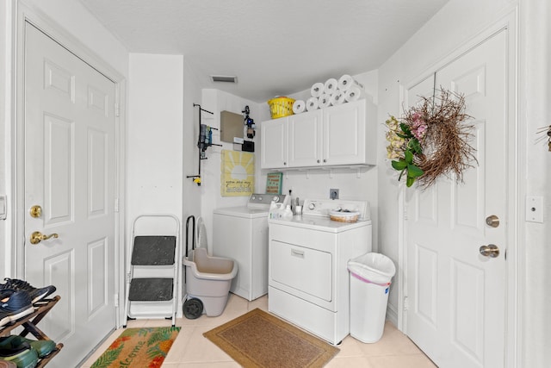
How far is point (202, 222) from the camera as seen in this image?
2812 mm

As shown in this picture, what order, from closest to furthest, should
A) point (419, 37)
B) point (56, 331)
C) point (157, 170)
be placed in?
point (56, 331)
point (419, 37)
point (157, 170)

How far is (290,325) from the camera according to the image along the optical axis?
2.12 meters

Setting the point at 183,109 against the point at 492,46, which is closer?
the point at 492,46

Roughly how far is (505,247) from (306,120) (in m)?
1.95

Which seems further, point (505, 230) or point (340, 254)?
point (340, 254)

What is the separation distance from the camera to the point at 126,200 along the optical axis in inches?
84.2

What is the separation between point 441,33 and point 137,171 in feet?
8.63

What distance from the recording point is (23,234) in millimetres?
1266

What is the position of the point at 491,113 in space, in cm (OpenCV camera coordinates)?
(118, -39, 129)

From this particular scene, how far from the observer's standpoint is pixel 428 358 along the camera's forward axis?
171cm

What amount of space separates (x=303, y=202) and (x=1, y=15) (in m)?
2.70

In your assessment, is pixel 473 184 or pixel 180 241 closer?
pixel 473 184

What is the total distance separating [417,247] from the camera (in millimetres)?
1882

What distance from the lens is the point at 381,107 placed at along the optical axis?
2355 millimetres

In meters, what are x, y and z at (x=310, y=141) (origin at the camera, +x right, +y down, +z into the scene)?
(0.39, -0.47, 2.60)

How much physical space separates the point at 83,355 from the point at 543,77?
315cm

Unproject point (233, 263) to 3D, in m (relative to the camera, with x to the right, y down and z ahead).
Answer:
(-0.44, 0.84, 2.50)

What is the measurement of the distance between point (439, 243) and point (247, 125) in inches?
102

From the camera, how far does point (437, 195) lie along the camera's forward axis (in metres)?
1.67

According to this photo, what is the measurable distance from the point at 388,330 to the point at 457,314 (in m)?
0.73

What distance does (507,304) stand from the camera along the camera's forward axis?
46.9 inches

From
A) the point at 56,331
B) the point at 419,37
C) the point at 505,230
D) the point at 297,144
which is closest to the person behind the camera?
the point at 505,230
